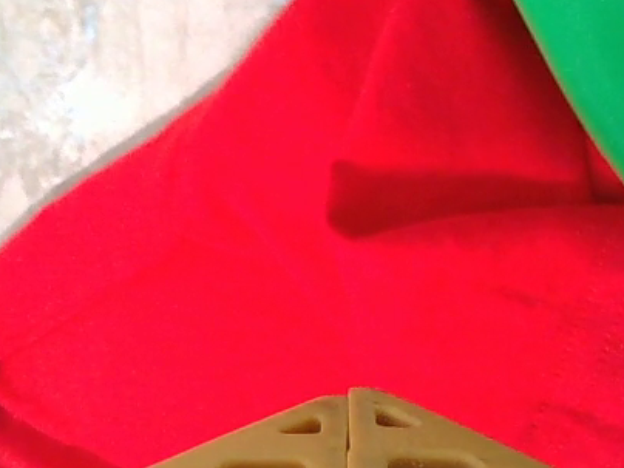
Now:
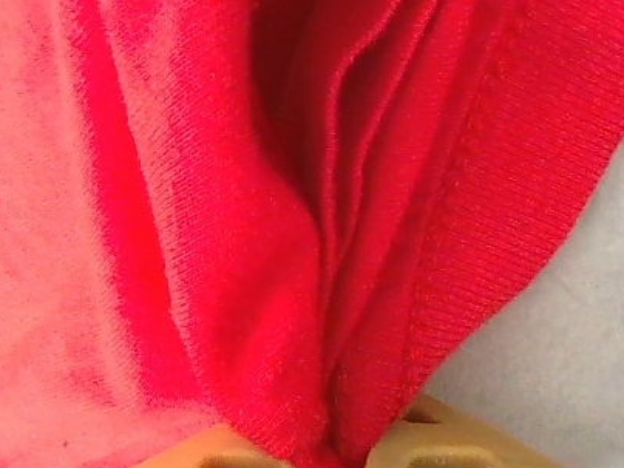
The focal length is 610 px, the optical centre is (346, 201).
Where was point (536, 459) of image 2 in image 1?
on the gripper
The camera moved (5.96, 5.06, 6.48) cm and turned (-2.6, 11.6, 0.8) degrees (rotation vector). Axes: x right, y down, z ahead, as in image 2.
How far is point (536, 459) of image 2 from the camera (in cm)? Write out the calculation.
Same point in image 1: it moves with the camera, so can't triangulate
Estimated depth ≈ 7.0 cm
